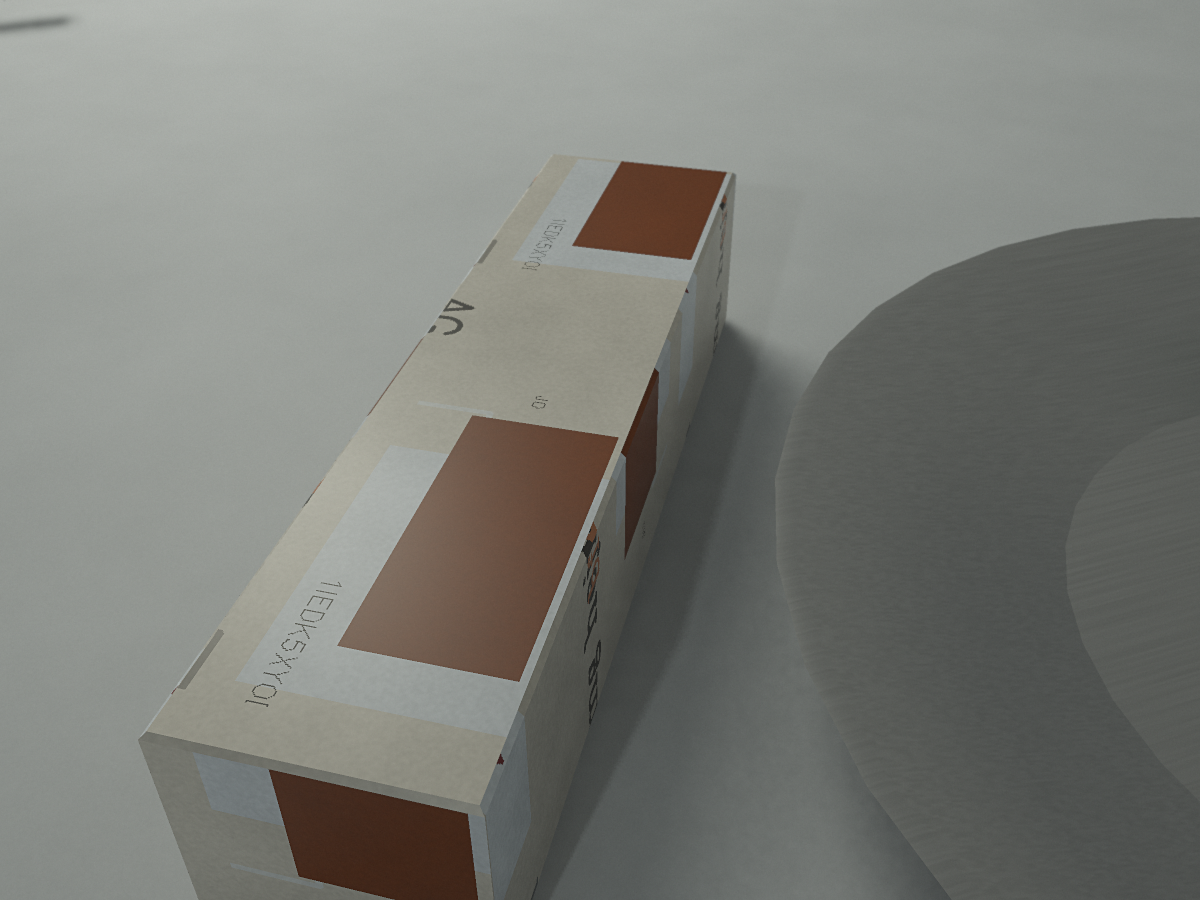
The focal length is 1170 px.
Q: So which is further, the surface at (1112, 642) or the box at (460, 567)?
A: The surface at (1112, 642) is farther.
Q: Am I right that the surface at (627, 501) is closer to the camera than the surface at (907, 425), or not?
A: yes
Q: Who's closer to the camera, the surface at (396, 891) or the surface at (474, 515)?
A: The surface at (396, 891) is nearer the lens.
Q: Distance of the surface at (1031, 658) from the lens?
A: Close to 18.1cm.
Q: Camera distance of the surface at (303, 629)?
A: The surface at (303, 629) sits about 14.6cm away.
